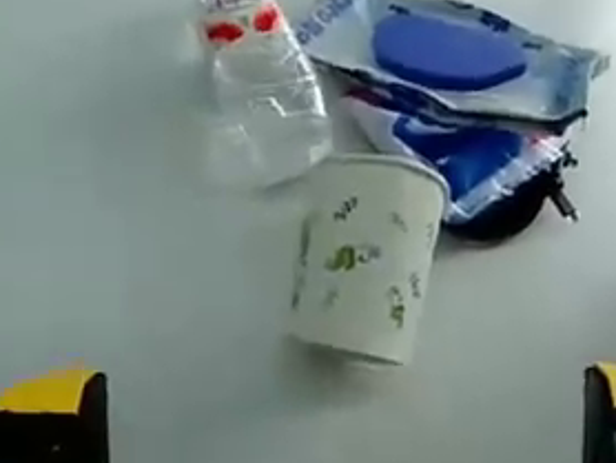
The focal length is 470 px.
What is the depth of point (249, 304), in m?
0.23
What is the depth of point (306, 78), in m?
0.25
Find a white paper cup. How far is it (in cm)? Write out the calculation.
Location: (373, 218)
Edge pixels: (343, 351), (384, 156)
Span in the image = √((384 - 343)² + (351 - 156)²) = 199 px
Actual span ≈ 8.4 cm
Depth = focal length · actual span / span in the image = 470 · 8.4 / 199 = 19.8 cm
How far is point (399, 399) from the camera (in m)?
0.21
